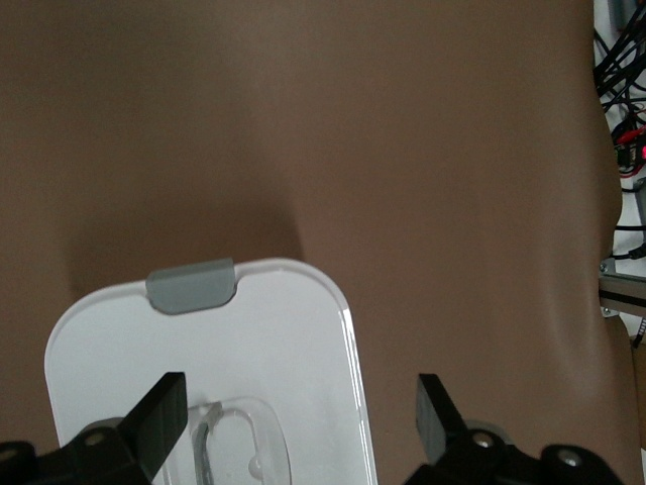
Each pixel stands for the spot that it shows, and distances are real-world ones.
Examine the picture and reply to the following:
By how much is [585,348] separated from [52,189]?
0.68 meters

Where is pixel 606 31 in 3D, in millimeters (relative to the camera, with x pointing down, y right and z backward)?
(-285, 372, -516)

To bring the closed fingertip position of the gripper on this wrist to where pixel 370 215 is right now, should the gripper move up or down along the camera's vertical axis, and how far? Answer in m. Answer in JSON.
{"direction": "up", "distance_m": 0.100}

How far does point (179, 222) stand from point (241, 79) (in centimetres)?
17.5

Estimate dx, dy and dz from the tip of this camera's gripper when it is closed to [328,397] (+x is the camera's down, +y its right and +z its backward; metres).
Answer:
(0.062, 0.012, -0.157)

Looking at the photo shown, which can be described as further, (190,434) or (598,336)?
(598,336)

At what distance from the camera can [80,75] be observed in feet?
1.34

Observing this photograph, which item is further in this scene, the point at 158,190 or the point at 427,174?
the point at 427,174

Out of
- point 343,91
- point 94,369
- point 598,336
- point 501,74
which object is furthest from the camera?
point 598,336

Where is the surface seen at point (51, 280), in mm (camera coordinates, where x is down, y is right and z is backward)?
(36, -295, -417)

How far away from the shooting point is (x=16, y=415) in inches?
16.53

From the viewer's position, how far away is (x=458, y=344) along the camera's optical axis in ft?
1.64

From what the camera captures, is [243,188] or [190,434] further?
[243,188]

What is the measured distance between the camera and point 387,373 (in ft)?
1.59

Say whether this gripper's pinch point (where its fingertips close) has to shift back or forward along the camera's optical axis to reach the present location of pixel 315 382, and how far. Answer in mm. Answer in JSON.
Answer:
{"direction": "forward", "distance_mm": 154}

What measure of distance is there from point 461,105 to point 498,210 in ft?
0.46

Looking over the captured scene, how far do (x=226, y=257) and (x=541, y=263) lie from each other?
1.319 ft

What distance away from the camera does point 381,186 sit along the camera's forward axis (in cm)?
47.0

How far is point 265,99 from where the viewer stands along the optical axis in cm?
44.2

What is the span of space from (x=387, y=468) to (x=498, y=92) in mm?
494

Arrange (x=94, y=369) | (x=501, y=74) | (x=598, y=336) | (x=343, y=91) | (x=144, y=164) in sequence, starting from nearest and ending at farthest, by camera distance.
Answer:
(x=94, y=369) → (x=144, y=164) → (x=343, y=91) → (x=501, y=74) → (x=598, y=336)

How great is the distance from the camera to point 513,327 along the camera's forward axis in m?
0.51

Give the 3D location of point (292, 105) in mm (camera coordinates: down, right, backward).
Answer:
(-162, -39, -447)

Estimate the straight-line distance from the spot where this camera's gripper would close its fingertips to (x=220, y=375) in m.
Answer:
0.16

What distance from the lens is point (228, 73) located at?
17.07 inches

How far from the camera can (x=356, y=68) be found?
456mm

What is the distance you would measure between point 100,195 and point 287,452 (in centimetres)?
32.4
